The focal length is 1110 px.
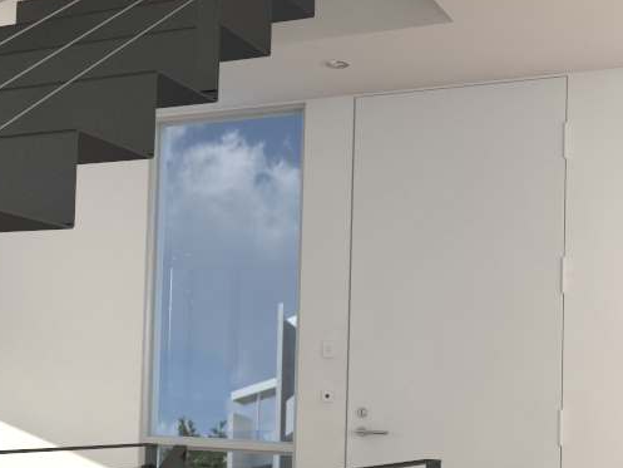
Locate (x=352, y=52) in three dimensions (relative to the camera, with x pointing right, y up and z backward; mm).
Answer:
(152, 682, -4311)

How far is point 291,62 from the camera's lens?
4.44 meters

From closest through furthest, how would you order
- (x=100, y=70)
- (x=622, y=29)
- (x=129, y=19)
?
(x=100, y=70) < (x=129, y=19) < (x=622, y=29)

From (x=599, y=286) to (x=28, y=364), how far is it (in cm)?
273

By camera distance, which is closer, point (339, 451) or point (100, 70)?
point (100, 70)

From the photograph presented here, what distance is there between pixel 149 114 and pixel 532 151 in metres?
2.74

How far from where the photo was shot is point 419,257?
4677 mm

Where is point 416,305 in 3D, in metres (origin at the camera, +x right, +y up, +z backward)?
(0.43, -0.30, -4.65)

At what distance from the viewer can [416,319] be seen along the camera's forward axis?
464 cm

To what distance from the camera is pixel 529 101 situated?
15.1 feet

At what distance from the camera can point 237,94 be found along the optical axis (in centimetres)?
492

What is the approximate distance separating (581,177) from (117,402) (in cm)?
230

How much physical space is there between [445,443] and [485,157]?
1.17 m

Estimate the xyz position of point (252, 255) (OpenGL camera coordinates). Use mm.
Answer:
(-268, -97, -5058)

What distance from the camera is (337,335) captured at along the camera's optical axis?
4768 millimetres

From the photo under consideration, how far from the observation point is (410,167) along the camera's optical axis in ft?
15.6

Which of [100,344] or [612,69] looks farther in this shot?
[100,344]

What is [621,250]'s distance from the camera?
14.4 feet

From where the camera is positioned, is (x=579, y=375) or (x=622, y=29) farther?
(x=579, y=375)

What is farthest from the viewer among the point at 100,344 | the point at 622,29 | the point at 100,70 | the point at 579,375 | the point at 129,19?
the point at 100,344

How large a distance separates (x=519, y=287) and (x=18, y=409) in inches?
99.2

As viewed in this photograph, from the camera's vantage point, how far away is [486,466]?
4437mm

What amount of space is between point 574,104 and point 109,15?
7.68 ft
